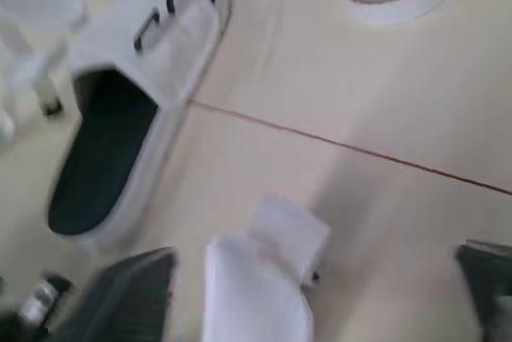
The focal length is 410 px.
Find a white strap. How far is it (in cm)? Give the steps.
Location: (399, 8)
Opposite edges: (346, 1), (442, 1)
Size in the image = 442 - 346 = 96 px
Physical size ≈ 6.3 cm
Distance = focal length * physical size / size in the image = 410 * 6.3 / 96 = 26.9 cm
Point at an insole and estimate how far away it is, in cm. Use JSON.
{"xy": [118, 112], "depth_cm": 30.4}
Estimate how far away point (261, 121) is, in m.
0.274
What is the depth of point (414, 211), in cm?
20.1
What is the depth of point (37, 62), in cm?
31.7
